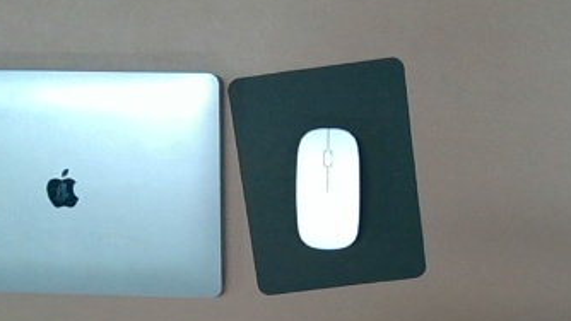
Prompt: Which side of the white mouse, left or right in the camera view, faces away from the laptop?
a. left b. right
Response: b

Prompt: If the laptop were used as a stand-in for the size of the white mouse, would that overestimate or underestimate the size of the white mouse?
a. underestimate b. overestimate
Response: b

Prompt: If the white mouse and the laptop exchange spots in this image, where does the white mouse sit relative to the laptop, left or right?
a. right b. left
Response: b

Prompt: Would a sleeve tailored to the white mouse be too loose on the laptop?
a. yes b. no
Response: b

